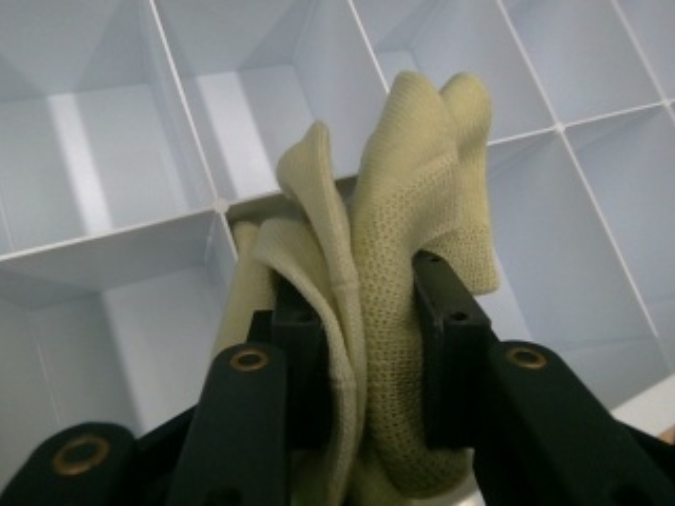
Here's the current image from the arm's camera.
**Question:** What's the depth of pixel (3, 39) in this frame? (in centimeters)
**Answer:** 12

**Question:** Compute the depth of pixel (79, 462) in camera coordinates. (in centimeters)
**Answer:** 5

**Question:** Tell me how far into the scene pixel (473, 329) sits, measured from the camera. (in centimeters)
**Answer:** 7

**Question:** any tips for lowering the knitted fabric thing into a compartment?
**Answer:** keep the loose ends gathered so they don't catch on the dividers, then let go once it's down inside.

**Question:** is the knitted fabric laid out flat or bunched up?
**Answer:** bunched up

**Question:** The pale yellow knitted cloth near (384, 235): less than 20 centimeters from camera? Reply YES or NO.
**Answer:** YES

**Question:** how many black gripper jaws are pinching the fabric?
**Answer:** two

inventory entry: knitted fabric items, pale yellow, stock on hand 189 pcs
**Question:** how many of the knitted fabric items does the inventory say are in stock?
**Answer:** the inventory lists 189 pcs in stock.

